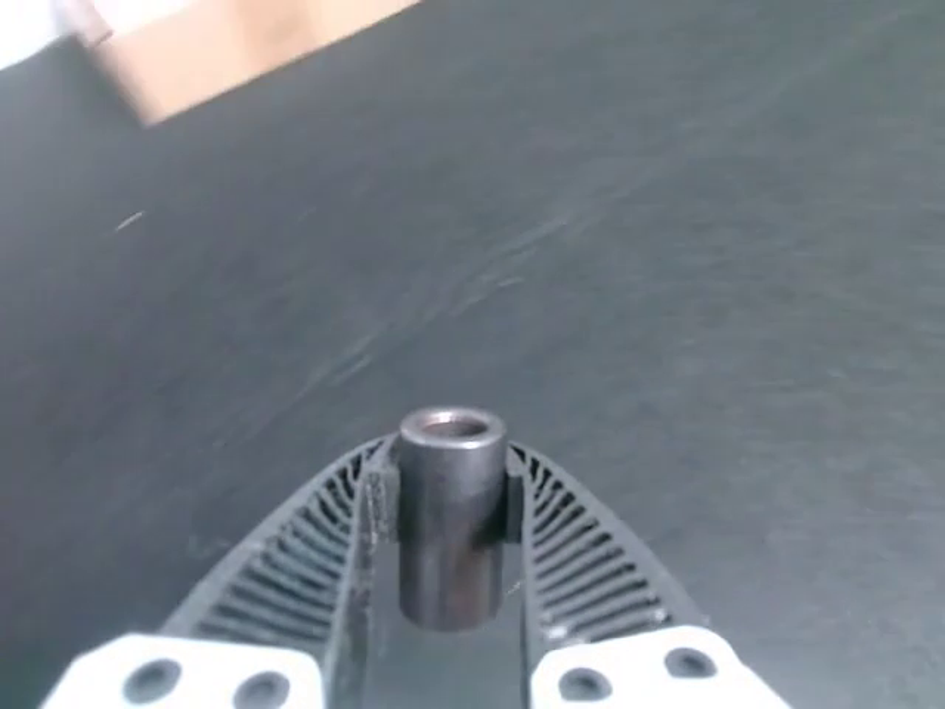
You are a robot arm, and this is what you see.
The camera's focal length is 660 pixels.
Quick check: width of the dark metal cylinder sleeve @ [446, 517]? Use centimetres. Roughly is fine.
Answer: 2cm
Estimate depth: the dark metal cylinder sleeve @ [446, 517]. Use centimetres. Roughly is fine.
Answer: 12cm
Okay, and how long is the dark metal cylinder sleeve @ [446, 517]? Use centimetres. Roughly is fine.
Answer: 4cm
